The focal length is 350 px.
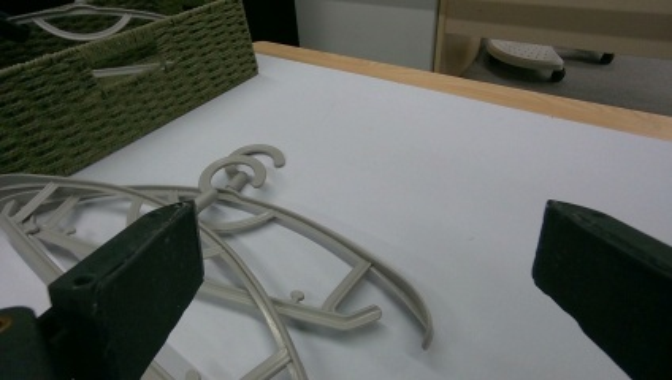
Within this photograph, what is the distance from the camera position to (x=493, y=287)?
0.798ft

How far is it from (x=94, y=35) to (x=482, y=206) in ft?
2.120

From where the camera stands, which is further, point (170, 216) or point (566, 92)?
point (566, 92)

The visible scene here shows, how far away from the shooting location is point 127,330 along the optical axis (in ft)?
0.204

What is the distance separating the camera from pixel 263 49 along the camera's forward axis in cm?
66.4

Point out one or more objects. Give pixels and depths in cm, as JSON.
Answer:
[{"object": "basket", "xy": [119, 102], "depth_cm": 41.2}]

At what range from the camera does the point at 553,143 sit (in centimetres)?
35.7

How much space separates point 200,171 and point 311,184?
130mm

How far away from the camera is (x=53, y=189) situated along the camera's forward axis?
335mm

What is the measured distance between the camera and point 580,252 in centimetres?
7.6

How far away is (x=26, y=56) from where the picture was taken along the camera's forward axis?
1.718 ft

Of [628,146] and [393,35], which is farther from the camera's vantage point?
[393,35]

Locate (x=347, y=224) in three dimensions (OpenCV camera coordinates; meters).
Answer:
(0.011, 0.030, 0.301)

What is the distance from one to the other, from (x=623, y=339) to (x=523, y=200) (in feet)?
0.852

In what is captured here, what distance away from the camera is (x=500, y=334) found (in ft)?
0.716

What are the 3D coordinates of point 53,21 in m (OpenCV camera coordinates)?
(-0.439, -0.262, 0.533)

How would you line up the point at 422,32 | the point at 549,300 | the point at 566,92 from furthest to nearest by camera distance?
the point at 566,92, the point at 422,32, the point at 549,300

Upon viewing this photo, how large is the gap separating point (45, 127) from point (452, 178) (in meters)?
0.427
